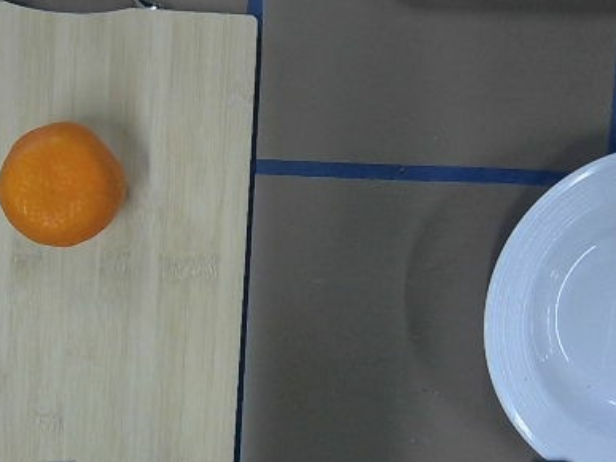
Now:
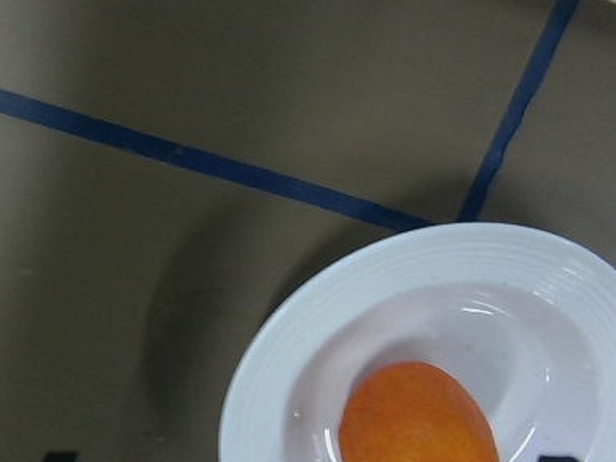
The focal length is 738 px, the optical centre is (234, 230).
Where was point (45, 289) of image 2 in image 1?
[333, 287]
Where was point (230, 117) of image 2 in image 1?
[429, 137]
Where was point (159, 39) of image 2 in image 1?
[373, 100]
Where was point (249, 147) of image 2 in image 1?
[446, 154]
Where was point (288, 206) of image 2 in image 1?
[484, 188]
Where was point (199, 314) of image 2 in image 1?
[443, 283]
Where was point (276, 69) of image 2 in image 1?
[450, 99]
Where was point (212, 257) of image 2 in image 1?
[441, 237]
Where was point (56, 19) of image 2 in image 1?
[308, 106]
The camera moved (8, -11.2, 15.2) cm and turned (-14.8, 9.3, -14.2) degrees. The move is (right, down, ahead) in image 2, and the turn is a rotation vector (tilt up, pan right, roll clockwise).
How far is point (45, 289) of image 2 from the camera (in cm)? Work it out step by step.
In image 1: (333, 287)
Lens distortion: small
With the camera's turn undone = (333, 287) rotated by (14.8, -9.3, 14.2) degrees = (220, 105)
Parallax in y = 105 - 289 = -184 px
Pixels from centre = 105 - 230 = -125 px
Depth = (focal length · move down - pixels from centre · move ahead) / parallax = (738 · (-11.2) - (-125) · 15.2) / (-184) = (-8265.6 - (-1900)) / (-184) = -6365.6 / (-184) = 34.6 cm
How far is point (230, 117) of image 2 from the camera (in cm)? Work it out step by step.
In image 1: (429, 137)
Lens distortion: small
With the camera's turn undone = (429, 137) rotated by (14.8, -9.3, 14.2) degrees = (355, -21)
Parallax in y = -21 - 117 = -138 px
Pixels from centre = -21 - 230 = -251 px
Depth = (focal length · move down - pixels from centre · move ahead) / parallax = (738 · (-11.2) - (-251) · 15.2) / (-138) = (-8265.6 - (-3815.2)) / (-138) = -4450.4 / (-138) = 32.2 cm
